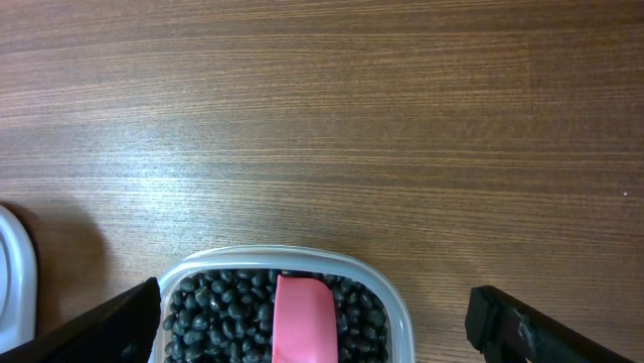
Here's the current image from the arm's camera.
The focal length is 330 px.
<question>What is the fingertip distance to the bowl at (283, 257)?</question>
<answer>9 centimeters</answer>
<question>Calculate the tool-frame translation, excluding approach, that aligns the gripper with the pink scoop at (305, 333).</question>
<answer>Left 1 centimeter; down 8 centimeters</answer>
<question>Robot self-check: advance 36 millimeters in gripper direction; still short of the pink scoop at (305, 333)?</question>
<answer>Yes</answer>
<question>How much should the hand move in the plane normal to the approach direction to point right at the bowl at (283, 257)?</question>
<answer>Left 2 centimeters, then down 5 centimeters</answer>
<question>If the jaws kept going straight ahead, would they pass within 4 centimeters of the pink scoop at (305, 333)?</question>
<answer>No</answer>
